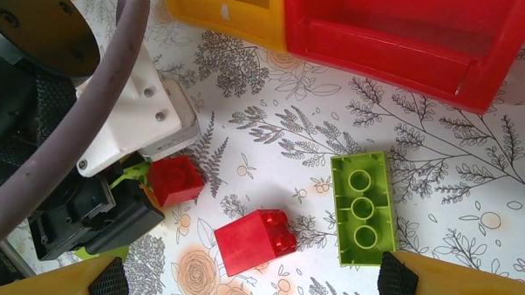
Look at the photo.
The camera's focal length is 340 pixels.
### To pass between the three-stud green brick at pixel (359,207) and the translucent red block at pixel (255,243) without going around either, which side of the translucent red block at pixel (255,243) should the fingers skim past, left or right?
right

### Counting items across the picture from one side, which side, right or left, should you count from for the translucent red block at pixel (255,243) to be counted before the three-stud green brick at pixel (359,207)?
left

